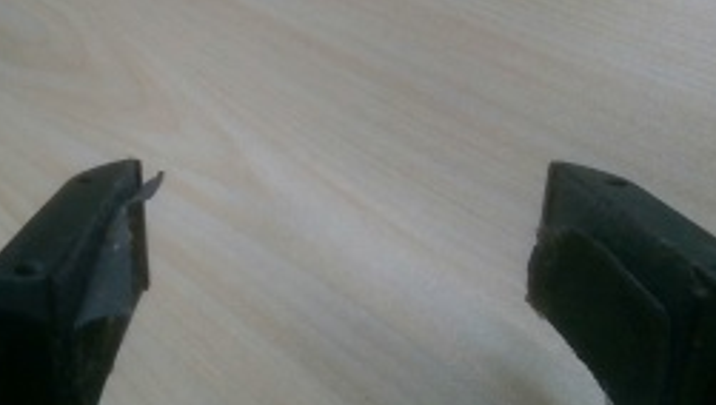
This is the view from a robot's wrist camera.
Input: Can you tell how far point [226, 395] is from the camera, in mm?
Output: About 130 mm.
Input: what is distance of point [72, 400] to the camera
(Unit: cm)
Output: About 6.9 cm.
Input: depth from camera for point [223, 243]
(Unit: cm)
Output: About 14.8 cm.
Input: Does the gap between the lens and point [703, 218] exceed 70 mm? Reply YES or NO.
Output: YES.
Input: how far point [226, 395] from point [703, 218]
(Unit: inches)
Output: About 4.2 in.
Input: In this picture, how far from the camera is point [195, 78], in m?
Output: About 0.176 m.
